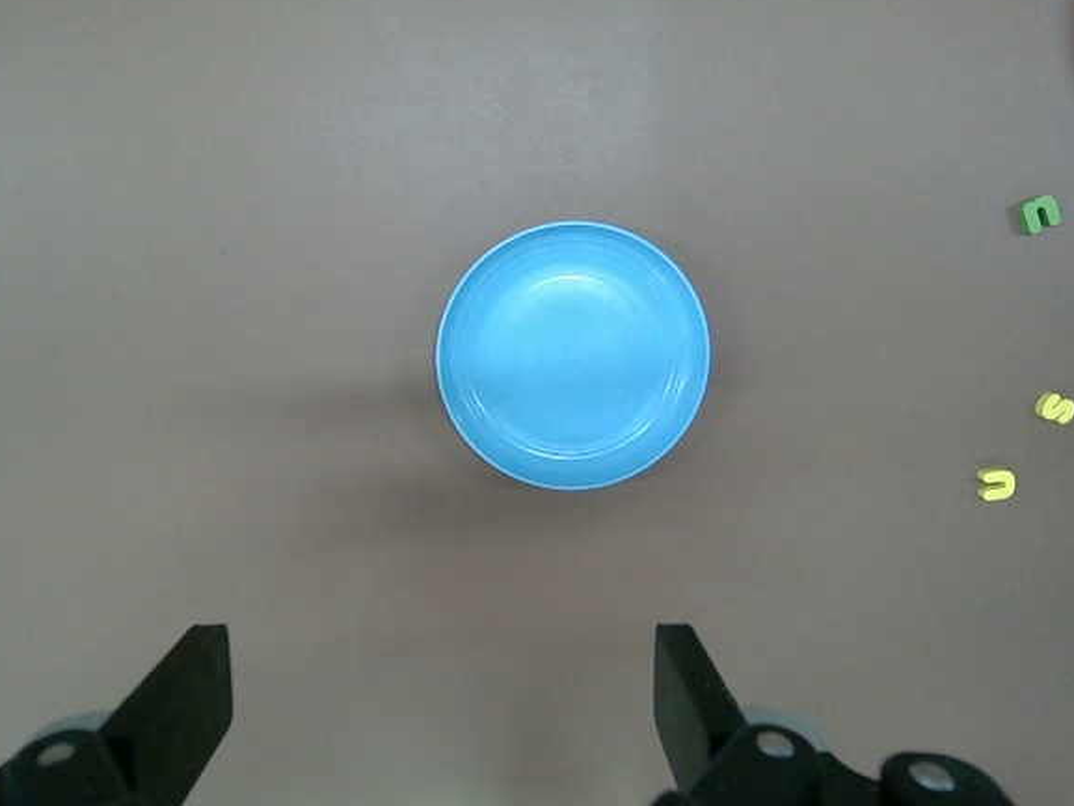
Q: For a 5 in opening, is the blue plate at <572, 358> narrow enough? (Y/N)
A: N.
